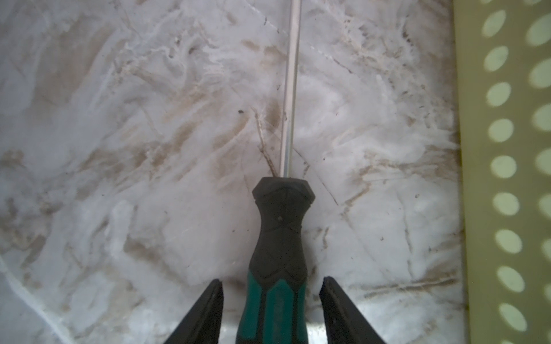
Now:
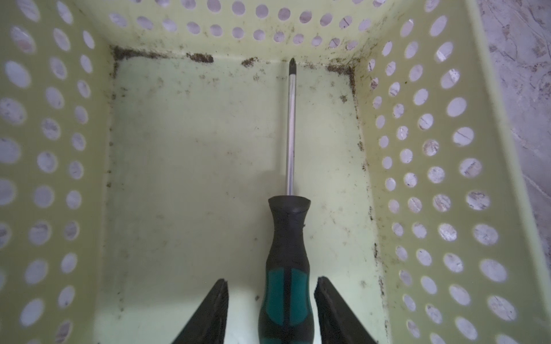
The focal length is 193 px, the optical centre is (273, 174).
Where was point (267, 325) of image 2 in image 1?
moved
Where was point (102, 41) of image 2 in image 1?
out of view
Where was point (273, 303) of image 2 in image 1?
moved
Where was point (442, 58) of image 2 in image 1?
out of view
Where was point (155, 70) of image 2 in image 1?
out of view
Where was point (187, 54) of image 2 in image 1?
out of view
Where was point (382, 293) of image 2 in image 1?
out of view
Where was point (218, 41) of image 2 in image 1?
out of view
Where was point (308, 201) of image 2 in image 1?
moved
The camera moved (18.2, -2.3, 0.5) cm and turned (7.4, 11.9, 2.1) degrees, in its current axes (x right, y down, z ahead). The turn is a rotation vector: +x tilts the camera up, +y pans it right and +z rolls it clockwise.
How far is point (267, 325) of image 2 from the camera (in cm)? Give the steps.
Match in image 1: it moved, so can't triangulate
Depth ≈ 9.6 cm
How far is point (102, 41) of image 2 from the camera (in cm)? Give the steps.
Match in image 1: out of view, so can't triangulate
Depth ≈ 11.9 cm
